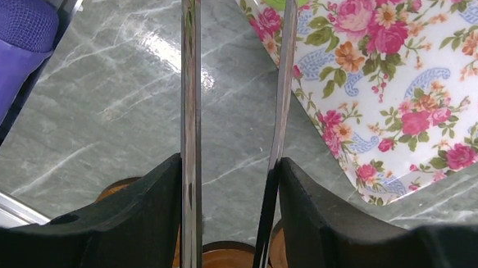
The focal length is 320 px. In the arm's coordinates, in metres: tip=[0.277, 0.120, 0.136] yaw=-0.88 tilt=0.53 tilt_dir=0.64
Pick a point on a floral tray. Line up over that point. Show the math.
Floral tray: at (402, 66)
Going straight down, the gripper lands at: (236, 92)
Offset right in the image ~ 0.134 m
Offset up in the image ~ 0.024 m
Image right, in the arm's axes = (cos(yaw), sin(yaw)) = (cos(-0.88), sin(-0.88)) = (0.637, -0.771)
Image up, in the arm's axes = (-sin(yaw), cos(yaw)) = (0.771, 0.637)
Move = offset right * image right + offset up * image up = 0.134 * (0.637, -0.771) + 0.024 * (0.771, 0.637) = (0.104, -0.088) m
New position = tip + move = (0.277, 0.120) + (0.104, -0.088) = (0.381, 0.032) m
Distance to move = sqrt(0.104**2 + (-0.088)**2) = 0.136 m
Lined up to begin with (within 0.02 m)? 0.136 >= 0.02, so no
